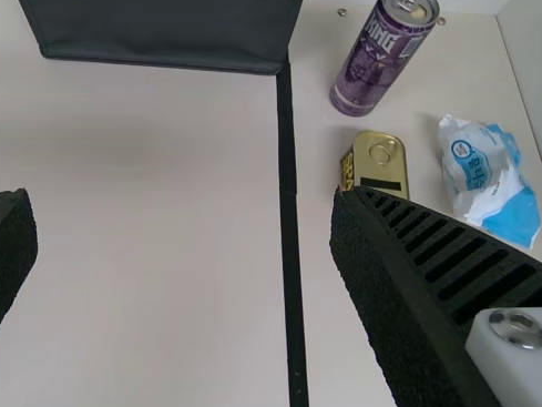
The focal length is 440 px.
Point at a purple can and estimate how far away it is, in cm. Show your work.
Position in the image: (377, 57)
Opposite edges: (359, 33), (405, 67)
Size in pixels = √((405 − 359)² + (67 − 33)²) = 57 px
Actual size ≈ 5.6 cm
Depth = focal length × actual size / size in pixels = 440 × 5.6 / 57 = 43.2 cm
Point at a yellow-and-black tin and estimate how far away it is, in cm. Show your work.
Position in the image: (377, 163)
Opposite edges: (342, 159), (406, 167)
Size in pixels = √((406 − 342)² + (167 − 159)²) = 64 px
Actual size ≈ 6.4 cm
Depth = focal length × actual size / size in pixels = 440 × 6.4 / 64 = 44.0 cm
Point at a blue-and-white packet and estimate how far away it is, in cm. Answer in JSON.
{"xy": [489, 177], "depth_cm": 43.6}
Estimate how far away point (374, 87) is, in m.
0.47
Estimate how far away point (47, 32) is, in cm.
49.4
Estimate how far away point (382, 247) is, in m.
0.09
